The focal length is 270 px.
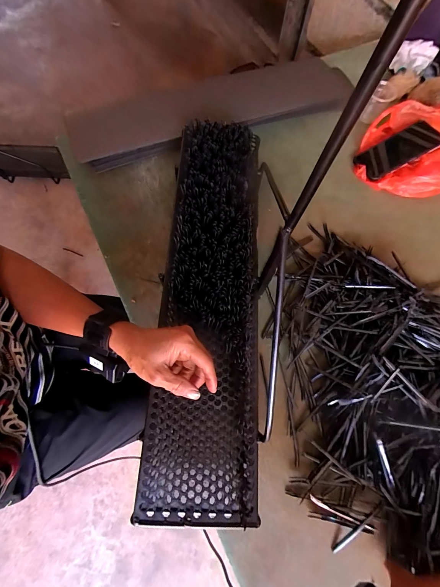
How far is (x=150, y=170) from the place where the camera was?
553 mm

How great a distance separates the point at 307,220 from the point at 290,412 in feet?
1.196

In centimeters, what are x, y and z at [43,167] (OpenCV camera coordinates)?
(-72.5, -51.8, 109.1)

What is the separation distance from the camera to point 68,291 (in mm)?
345

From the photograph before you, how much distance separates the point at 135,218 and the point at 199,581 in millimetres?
1020

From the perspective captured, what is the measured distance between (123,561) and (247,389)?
2.806 ft

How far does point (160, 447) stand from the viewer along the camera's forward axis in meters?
0.322

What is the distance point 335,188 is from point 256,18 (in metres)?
1.278

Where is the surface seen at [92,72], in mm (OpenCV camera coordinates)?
(-691, -1196, 1435)

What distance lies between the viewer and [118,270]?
48.0 cm

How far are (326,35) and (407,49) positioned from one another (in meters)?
0.524

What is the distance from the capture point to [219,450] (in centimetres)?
33.1

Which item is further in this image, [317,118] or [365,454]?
[317,118]

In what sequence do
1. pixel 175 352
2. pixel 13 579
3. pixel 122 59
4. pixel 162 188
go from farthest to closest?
1. pixel 122 59
2. pixel 13 579
3. pixel 162 188
4. pixel 175 352

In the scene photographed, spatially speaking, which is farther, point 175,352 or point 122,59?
point 122,59

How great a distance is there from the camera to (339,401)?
403 millimetres

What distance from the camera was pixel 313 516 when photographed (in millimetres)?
377

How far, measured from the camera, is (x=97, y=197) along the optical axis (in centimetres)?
52.3

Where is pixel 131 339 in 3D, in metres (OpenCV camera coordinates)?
(-0.104, 0.055, 0.314)

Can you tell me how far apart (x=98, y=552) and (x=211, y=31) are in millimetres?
2268

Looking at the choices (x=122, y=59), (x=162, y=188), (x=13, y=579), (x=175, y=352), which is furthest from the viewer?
(x=122, y=59)

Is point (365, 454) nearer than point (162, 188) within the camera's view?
Yes

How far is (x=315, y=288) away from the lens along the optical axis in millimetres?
481
